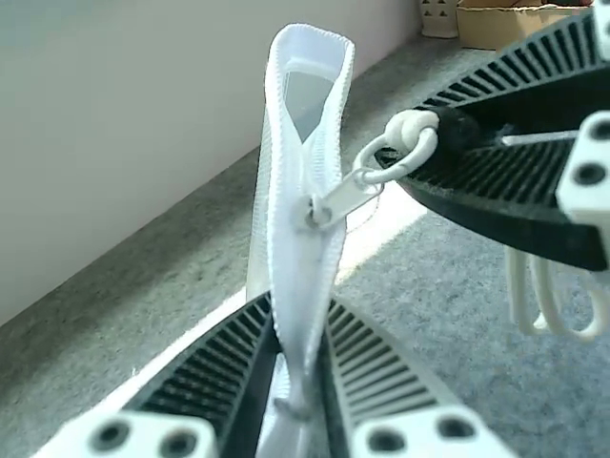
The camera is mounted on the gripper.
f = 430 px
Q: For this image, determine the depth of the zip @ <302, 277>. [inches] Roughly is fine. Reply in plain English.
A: From where the picture was taken, the zip @ <302, 277> is about 5 inches away.
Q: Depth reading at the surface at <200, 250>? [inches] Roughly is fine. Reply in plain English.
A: The camera depth at the surface at <200, 250> is 16 inches.
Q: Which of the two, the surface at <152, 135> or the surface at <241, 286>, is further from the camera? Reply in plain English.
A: Of the pair the surface at <152, 135> and the surface at <241, 286>, the one farther out is the surface at <152, 135>.
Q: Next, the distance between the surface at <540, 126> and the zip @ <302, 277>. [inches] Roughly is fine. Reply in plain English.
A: Measured point to point, the surface at <540, 126> and the zip @ <302, 277> are 3 inches apart.
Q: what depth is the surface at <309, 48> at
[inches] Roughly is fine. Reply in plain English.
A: The surface at <309, 48> lies at roughly 6 inches from the camera.
